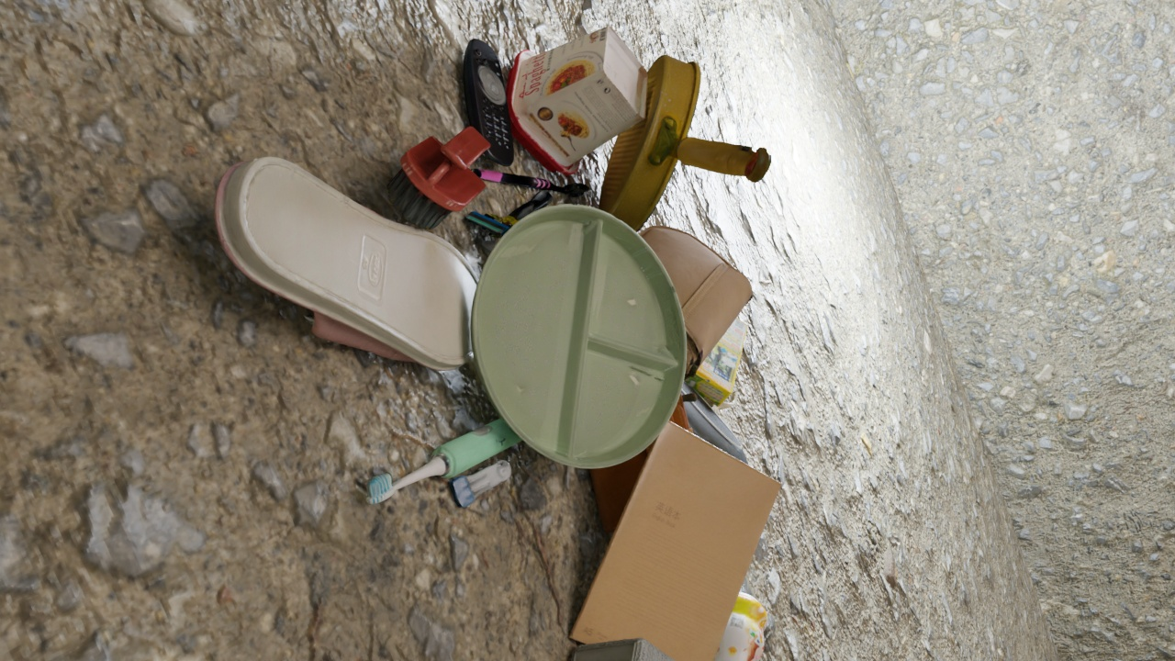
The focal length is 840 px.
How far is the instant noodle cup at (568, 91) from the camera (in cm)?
88.2
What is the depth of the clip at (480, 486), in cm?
68.0
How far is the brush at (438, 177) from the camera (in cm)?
66.5
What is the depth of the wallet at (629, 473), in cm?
82.0
